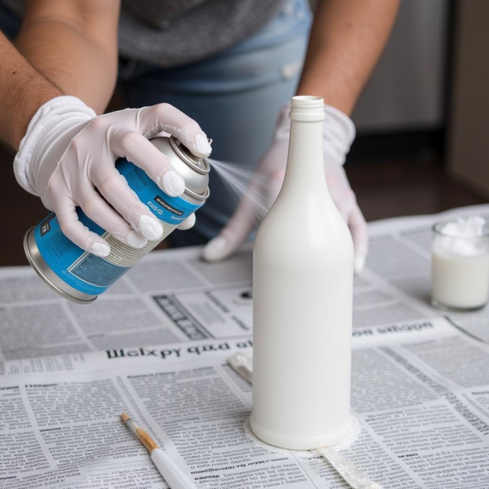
Is the spray paint can more than 100 mm in width? Reply YES or NO.
Answer:
NO
Verify: width of the bottle neck > 50 mm? Reply YES or NO.
Answer:
NO
Can you tell how far the white painted bottle is from the camera? Reply in plain English.
Answer:
The camera sees the white painted bottle at a depth of 870 mm.
Wider than 40 mm? I mean the white painted bottle. Reply YES or NO.
Answer:
YES
The silver can bottom: how long? Reply in plain English.
Answer:
In the real world, the longest dimension of the silver can bottom is about 76 mm.
How long is it, the spray paint can? Reply in plain English.
Answer:
Based on the photo, the length of the spray paint can is estimated at 171 mm.
Before I go further, how long is the white painted bottle? Reply in plain English.
Answer:
The length of the white painted bottle is about 291 mm.
